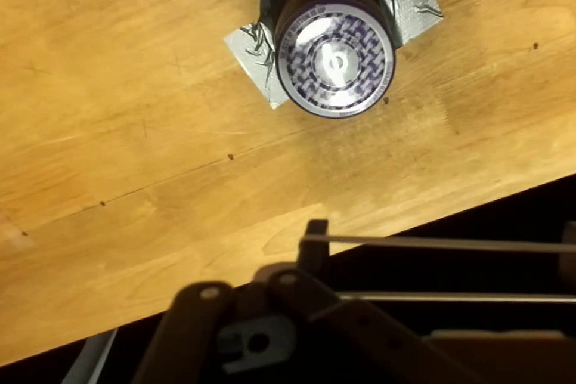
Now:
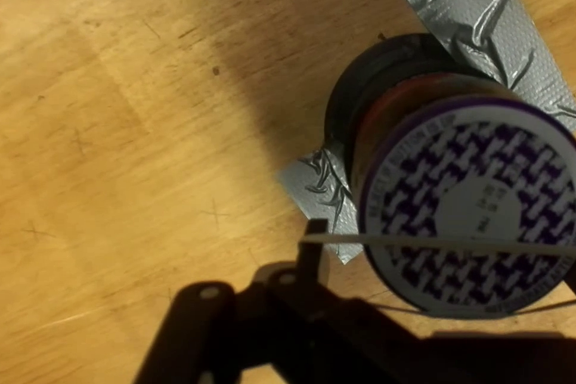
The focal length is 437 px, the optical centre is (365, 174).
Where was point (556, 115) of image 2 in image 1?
[423, 12]
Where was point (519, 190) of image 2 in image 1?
[357, 50]
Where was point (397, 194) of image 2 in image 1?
[295, 47]
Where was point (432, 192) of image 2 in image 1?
[313, 48]
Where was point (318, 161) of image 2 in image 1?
[255, 31]
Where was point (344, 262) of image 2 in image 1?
[273, 107]
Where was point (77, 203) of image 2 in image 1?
[68, 49]
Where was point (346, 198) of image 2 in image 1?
[275, 61]
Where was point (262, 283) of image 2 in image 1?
on the gripper
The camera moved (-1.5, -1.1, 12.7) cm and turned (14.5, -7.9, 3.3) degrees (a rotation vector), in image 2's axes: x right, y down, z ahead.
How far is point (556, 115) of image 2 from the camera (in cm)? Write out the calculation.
In image 1: (423, 12)
Lens distortion: small
With the camera's turn undone = (423, 12) rotated by (-14.5, 7.9, -3.3) degrees = (475, 122)
Parallax in x = 475 − 556 = -81 px
Pixels from centre = 475 − 365 = 110 px
Depth = (focal length × move right − pixels from centre × move ahead) / parallax = (437 × (-1.5) − 110 × 12.7) / (-81) = (-655.5 − 1397) / (-81) = -2052.5 / (-81) = 25.3 cm
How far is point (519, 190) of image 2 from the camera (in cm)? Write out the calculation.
In image 1: (357, 50)
Lens distortion: small
With the camera's turn undone = (357, 50) rotated by (-14.5, 7.9, -3.3) degrees = (413, 162)
Parallax in x = 413 − 519 = -106 px
Pixels from centre = 413 − 365 = 48 px
Depth = (focal length × move right − pixels from centre × move ahead) / parallax = (437 × (-1.5) − 48 × 12.7) / (-106) = (-655.5 − 609.6) / (-106) = -1265.1 / (-106) = 11.9 cm
